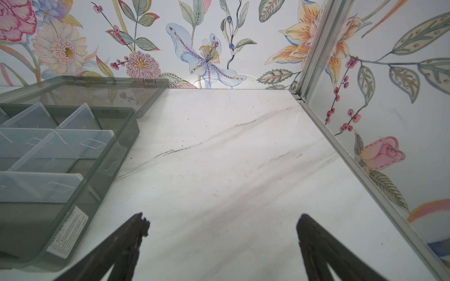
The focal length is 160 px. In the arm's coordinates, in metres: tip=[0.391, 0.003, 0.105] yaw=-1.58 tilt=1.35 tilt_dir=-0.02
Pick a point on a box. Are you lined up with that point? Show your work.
Box: at (104, 175)
Going straight down, the gripper lands at: (213, 267)
Error right in the image ~ -0.134 m
Error up in the image ~ 0.079 m
Image right, in the arm's axes = (cos(yaw), sin(yaw)) = (cos(-1.58), sin(-1.58)) = (-0.009, -1.000)
Image up, in the arm's axes = (-sin(yaw), cos(yaw)) = (1.000, -0.009)
Move = error right * image right + error up * image up = -0.134 * (-0.009, -1.000) + 0.079 * (1.000, -0.009) = (0.080, 0.133) m
Goal = tip + move = (0.391, 0.003) + (0.080, 0.133) = (0.471, 0.136) m
Length of the move = sqrt(0.080**2 + 0.133**2) = 0.155 m
Lined up (within 0.02 m)? 0.155 >= 0.02, so no
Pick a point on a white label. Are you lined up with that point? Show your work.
White label: at (67, 233)
Going straight down, the gripper lands at: (213, 267)
Error right in the image ~ -0.135 m
Error up in the image ~ 0.018 m
Image right, in the arm's axes = (cos(yaw), sin(yaw)) = (cos(-1.58), sin(-1.58)) = (-0.009, -1.000)
Image up, in the arm's axes = (-sin(yaw), cos(yaw)) = (1.000, -0.009)
Move = error right * image right + error up * image up = -0.135 * (-0.009, -1.000) + 0.018 * (1.000, -0.009) = (0.019, 0.135) m
Goal = tip + move = (0.391, 0.003) + (0.019, 0.135) = (0.410, 0.138) m
Length of the move = sqrt(0.019**2 + 0.135**2) = 0.136 m
Lined up (within 0.02 m)? 0.136 >= 0.02, so no
